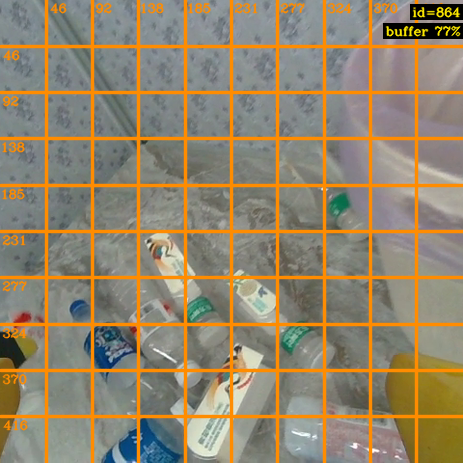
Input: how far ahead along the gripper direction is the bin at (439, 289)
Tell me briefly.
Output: Roughly 14 centimeters ahead of the tips.
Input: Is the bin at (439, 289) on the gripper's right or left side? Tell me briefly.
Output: Right, that's it.
